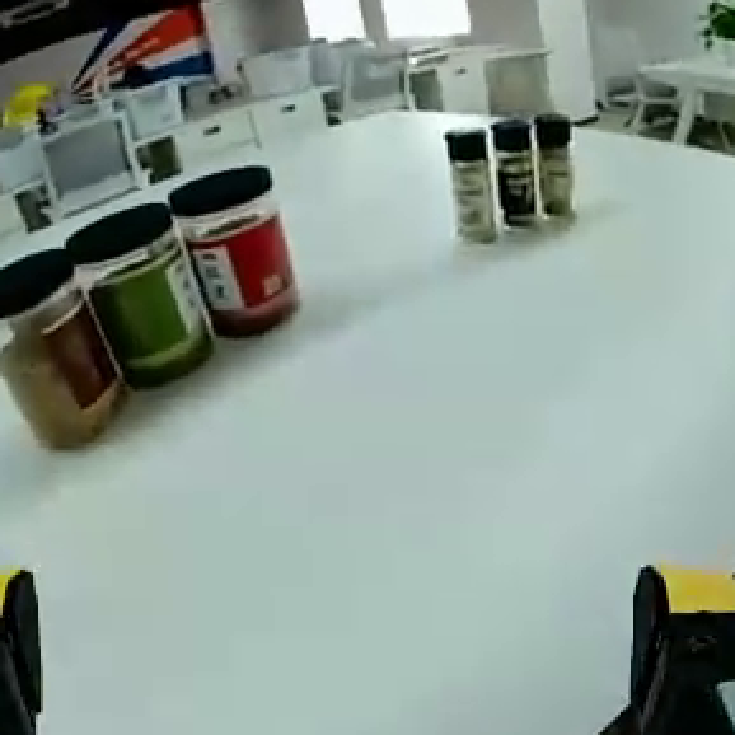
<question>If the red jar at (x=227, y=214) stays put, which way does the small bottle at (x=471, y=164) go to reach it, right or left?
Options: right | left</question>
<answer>left</answer>
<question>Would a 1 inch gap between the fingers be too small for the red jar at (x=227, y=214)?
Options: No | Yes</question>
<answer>Yes</answer>
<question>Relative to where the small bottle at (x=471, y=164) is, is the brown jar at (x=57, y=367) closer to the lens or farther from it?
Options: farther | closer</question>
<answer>closer</answer>
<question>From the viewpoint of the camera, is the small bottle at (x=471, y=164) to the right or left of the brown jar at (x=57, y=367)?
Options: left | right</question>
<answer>right</answer>
